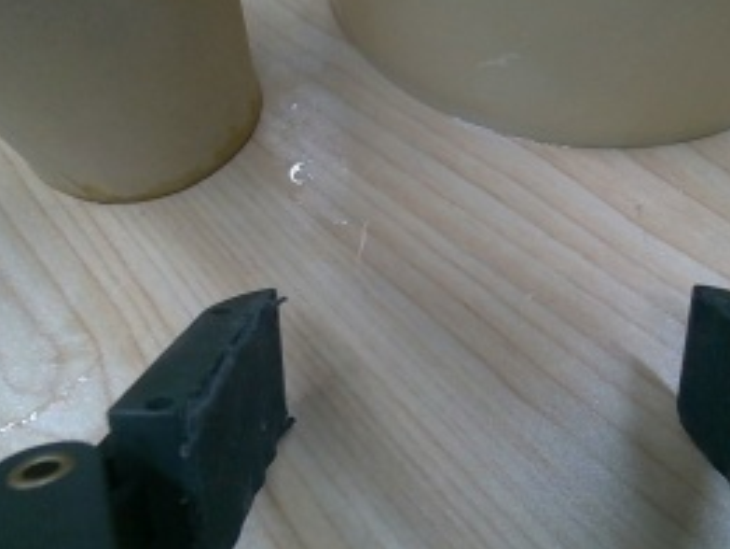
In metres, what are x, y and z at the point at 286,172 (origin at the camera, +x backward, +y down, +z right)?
(-0.135, -0.022, -0.017)

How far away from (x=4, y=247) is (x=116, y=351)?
3.7 cm

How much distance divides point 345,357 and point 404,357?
0.01 meters

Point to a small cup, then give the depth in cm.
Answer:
(62, 63), 10.1 cm

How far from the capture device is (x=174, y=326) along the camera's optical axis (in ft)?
0.39

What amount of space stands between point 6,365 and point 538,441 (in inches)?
3.76

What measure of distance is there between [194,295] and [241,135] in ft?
0.13

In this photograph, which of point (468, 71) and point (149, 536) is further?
point (468, 71)

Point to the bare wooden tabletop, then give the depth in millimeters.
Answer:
(468, 295), 115 millimeters

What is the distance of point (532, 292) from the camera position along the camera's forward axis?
11.4cm

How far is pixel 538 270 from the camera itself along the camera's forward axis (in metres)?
0.12

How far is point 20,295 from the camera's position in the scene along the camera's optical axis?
124 mm

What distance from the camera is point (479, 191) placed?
128 millimetres

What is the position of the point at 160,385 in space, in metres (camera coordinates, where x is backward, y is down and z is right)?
(-0.068, 0.012, -0.022)

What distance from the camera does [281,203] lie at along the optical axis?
0.429 ft

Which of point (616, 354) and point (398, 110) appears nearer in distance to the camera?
point (616, 354)

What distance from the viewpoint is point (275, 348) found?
0.09m

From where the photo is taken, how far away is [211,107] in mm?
125

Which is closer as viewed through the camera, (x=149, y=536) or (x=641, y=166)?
(x=149, y=536)
